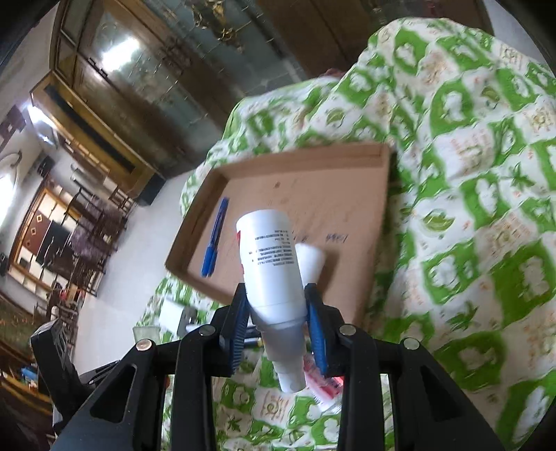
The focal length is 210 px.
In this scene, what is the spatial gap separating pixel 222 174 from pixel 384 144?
0.961 ft

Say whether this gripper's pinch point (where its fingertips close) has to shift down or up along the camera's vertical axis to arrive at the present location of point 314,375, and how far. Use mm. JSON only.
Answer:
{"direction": "down", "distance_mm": 84}

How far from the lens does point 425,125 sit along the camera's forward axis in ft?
0.391

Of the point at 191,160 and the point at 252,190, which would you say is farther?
the point at 191,160

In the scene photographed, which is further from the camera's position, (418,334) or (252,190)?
(252,190)

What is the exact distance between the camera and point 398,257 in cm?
17.9

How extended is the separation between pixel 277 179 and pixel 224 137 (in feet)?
0.609

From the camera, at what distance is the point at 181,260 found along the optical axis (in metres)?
0.335

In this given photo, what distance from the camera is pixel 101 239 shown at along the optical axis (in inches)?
93.54

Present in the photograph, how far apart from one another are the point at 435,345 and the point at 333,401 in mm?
92

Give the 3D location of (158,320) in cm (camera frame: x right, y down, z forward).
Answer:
(-20.6, 15.2, 30.5)

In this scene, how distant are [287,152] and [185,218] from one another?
0.203 m

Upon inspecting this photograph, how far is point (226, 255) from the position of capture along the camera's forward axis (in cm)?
29.6

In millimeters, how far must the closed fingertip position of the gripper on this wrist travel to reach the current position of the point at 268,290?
35

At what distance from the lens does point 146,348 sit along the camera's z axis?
0.201 ft

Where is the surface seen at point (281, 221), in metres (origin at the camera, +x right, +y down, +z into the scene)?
(0.002, -0.006, 0.110)

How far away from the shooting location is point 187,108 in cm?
131.6

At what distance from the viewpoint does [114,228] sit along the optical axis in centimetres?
254.8

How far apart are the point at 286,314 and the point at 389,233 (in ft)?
0.491

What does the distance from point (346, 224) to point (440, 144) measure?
5.19 inches

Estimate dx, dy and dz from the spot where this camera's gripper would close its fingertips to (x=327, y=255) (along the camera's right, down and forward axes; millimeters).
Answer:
(50, -13, 87)

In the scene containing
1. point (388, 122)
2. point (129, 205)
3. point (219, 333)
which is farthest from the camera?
point (129, 205)

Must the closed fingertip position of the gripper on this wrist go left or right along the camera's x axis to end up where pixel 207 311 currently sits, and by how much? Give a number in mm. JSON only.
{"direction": "left", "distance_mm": 96}

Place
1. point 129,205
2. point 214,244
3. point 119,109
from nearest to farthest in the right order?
point 214,244 < point 119,109 < point 129,205

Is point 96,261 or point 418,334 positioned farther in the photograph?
point 96,261

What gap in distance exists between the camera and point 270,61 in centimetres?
85.1

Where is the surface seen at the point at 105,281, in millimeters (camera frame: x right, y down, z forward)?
(-2416, 680, 2215)
